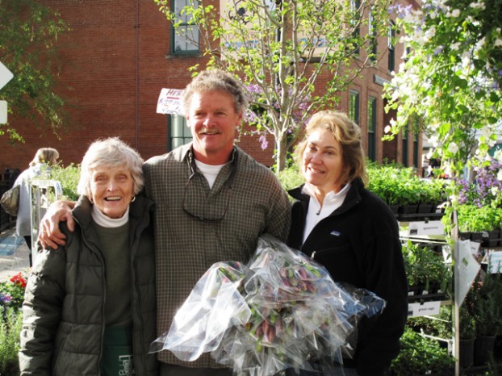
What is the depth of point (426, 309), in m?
4.848
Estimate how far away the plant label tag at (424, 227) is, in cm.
502.0
